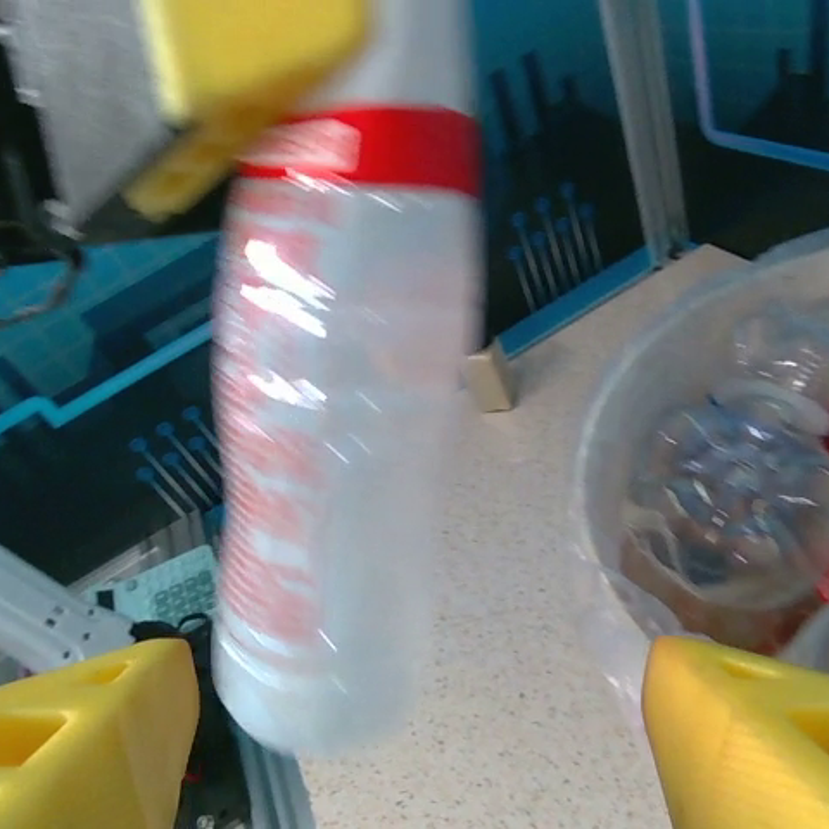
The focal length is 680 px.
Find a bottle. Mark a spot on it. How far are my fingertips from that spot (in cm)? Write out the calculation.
Where the fingertips would meet: at (418, 672), depth ~ 9.3 cm
Bottle: at (346, 297), depth ~ 12.4 cm
Ahead = object depth - fingertip depth = 12.4 - 9.3 = 3.1 cm
Right of the fingertips ~ -1.3 cm
Down from the fingertips ~ -5.7 cm
Distance = sqrt(ahead**2 + right**2 + down**2) = sqrt(3.1**2 + (-1.3)**2 + (-5.7)**2) = 6.6 cm
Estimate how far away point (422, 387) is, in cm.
13.4
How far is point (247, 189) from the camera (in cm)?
12.9
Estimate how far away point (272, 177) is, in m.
0.12
